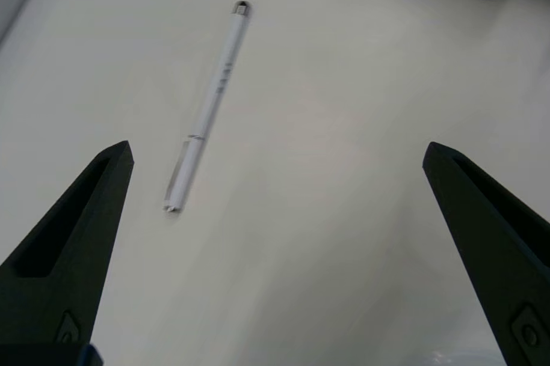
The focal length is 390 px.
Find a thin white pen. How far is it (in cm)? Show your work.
Pixel: (180, 183)
Edges: (169, 212), (246, 1)
Size in the image = √((246 − 169)² + (212 − 1)²) = 225 px
Physical size ≈ 14.3 cm
Depth = focal length × physical size / size in the image = 390 × 14.3 / 225 = 24.8 cm
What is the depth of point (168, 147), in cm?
24.6
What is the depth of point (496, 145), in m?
0.214
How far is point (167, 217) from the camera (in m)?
0.240
